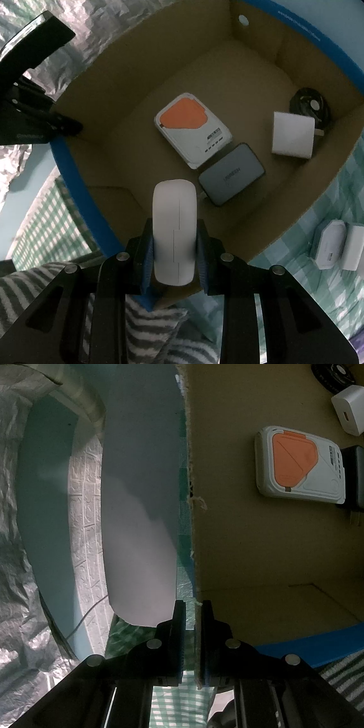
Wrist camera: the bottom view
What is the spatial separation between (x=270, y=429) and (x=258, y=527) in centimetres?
8.6

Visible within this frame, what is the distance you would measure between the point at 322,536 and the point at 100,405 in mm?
387

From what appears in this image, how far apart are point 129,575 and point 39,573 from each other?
322mm

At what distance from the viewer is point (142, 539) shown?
171 mm

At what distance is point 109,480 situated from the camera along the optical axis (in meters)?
0.161

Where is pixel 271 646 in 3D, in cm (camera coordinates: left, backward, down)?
(-5.0, -8.9, 5.5)

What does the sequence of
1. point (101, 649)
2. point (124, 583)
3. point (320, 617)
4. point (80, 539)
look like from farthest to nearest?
1. point (101, 649)
2. point (80, 539)
3. point (124, 583)
4. point (320, 617)

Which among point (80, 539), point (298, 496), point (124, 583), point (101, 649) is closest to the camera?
point (298, 496)

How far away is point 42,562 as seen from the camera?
14.10 inches

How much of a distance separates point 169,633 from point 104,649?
0.716 m

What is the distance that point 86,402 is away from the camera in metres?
0.228

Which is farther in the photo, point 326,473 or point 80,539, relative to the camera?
point 80,539

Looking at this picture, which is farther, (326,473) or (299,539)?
(299,539)

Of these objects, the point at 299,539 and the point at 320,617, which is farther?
the point at 299,539

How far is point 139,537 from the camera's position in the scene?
17.1 cm

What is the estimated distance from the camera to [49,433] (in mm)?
313

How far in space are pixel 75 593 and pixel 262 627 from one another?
1.732 ft

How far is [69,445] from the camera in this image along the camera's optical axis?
395mm

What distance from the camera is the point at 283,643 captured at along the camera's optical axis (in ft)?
0.295

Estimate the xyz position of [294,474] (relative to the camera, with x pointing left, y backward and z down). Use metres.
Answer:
(-0.087, -0.126, -0.058)

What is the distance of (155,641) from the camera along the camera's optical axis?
78 millimetres

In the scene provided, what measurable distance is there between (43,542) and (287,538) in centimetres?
45.7

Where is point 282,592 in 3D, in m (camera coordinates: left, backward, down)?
(-0.089, -0.152, 0.041)
